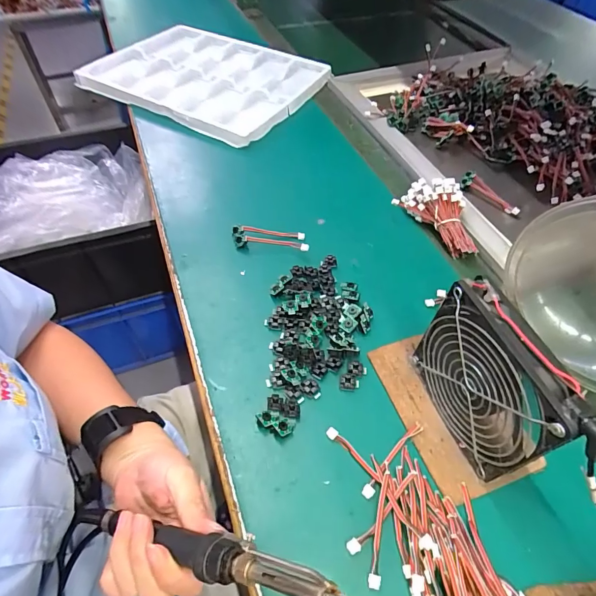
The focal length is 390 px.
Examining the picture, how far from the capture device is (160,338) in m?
1.157

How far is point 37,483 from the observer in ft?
0.818

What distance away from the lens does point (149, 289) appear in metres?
0.974

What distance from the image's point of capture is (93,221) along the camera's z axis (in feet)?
2.917

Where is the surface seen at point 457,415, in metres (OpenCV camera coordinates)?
(0.130, 0.096, 0.321)

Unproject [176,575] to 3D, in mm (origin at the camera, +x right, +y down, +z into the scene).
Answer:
(-68, 156, 220)

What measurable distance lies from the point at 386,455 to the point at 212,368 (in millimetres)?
171

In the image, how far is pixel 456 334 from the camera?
29.8 centimetres

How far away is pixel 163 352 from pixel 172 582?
3.340 ft

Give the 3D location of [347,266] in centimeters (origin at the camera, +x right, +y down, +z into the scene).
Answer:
(5.9, -3.7, 45.9)

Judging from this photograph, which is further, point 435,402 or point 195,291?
point 195,291

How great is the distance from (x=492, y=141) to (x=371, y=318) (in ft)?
1.292

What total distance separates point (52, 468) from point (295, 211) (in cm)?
38.2

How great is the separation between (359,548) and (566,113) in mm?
629

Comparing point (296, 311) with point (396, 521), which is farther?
point (296, 311)

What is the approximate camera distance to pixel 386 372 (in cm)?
36.9

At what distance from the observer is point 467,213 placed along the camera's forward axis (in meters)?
0.512

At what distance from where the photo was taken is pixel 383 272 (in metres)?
0.454

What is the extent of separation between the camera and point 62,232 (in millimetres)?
849

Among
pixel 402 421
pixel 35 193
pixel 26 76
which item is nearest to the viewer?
pixel 402 421

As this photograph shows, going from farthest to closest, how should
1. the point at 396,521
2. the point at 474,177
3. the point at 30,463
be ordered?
the point at 474,177 > the point at 396,521 > the point at 30,463

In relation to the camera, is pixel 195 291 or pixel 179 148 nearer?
pixel 195 291

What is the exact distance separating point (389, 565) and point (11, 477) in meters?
0.255
